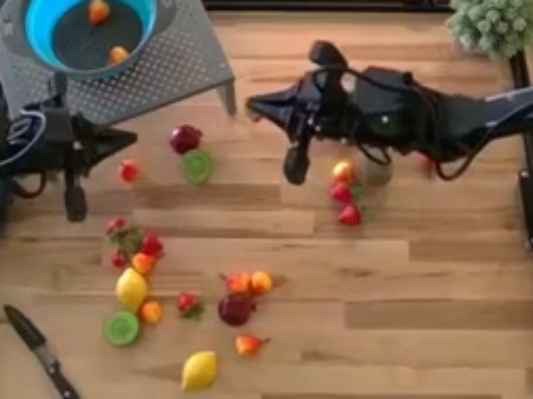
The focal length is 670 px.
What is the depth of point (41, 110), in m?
0.753
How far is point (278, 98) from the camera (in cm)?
87.3
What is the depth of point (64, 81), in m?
0.824
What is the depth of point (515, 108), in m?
0.749
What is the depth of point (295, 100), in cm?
86.8
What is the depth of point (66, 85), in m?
0.822
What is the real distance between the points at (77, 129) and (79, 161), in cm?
4.3
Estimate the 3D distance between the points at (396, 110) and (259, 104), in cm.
20.2
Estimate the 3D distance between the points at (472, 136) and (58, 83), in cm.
49.8
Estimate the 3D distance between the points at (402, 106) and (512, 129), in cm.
13.4
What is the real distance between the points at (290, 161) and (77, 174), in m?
0.258
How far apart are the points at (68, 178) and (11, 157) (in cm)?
7.0
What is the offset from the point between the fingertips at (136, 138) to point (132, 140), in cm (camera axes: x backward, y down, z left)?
1.0, 0.2, 0.4
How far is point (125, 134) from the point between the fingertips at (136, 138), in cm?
1.6
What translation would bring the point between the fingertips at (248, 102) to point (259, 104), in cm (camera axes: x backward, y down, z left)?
1.4, 0.3, -1.4
